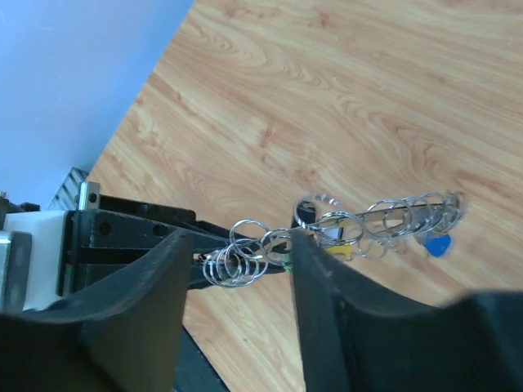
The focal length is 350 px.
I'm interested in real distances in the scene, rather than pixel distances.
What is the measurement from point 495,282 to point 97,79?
69.2cm

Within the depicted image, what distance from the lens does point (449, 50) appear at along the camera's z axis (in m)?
0.40

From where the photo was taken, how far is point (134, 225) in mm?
202

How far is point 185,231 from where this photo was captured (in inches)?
8.48

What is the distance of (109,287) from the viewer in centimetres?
8.3

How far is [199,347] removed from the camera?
477 millimetres

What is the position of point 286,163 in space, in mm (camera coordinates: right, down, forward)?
(32, -44, 470)

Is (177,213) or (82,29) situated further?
(82,29)

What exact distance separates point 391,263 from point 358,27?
0.30 m

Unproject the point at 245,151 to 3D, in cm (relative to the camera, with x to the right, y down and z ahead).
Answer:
(-2.5, -6.5, 50.9)

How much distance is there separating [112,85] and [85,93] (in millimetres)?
55

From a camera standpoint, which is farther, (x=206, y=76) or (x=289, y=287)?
(x=206, y=76)

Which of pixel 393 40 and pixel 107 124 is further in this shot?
pixel 107 124

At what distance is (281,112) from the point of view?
492 mm

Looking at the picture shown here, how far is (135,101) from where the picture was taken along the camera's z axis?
26.49 inches

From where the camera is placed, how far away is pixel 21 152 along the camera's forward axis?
0.64m

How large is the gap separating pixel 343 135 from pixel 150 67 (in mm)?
469
